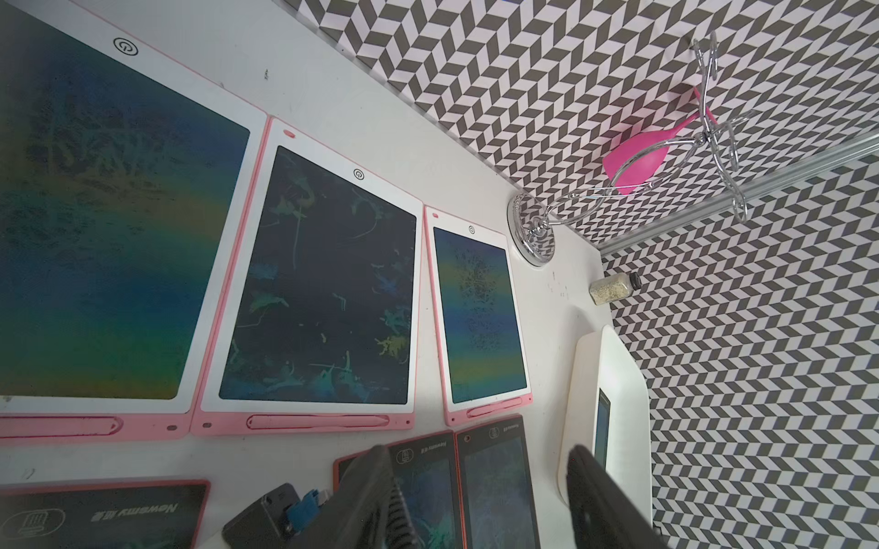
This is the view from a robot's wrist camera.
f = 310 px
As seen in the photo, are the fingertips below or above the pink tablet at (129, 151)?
Below.

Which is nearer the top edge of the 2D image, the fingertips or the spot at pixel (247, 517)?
The fingertips.

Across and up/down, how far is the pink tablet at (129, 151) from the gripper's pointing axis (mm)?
258 millimeters left, 70 millimeters up.

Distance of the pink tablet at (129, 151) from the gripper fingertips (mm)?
333 millimeters.

